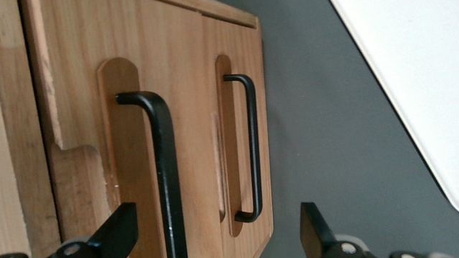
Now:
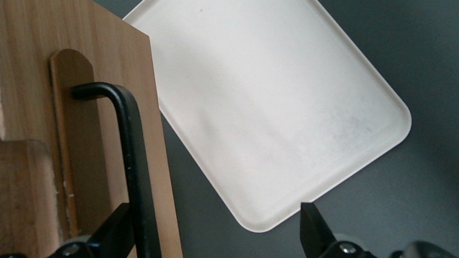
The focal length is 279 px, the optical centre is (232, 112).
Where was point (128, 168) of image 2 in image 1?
moved
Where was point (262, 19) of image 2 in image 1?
out of view
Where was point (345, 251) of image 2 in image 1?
on the gripper
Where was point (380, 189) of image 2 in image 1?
out of view
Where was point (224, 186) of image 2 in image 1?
[436, 159]
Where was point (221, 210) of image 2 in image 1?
[425, 185]
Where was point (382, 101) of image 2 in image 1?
out of view
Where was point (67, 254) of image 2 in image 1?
on the gripper
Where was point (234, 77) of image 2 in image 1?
out of view
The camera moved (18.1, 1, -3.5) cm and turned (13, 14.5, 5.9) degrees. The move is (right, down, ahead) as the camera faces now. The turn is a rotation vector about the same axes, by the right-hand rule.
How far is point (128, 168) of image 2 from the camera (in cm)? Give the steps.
Match in image 1: it moved, so can't triangulate
Estimated depth ~ 13.4 cm
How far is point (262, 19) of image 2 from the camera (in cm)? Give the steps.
Match in image 1: out of view, so can't triangulate
Estimated depth ~ 39.7 cm
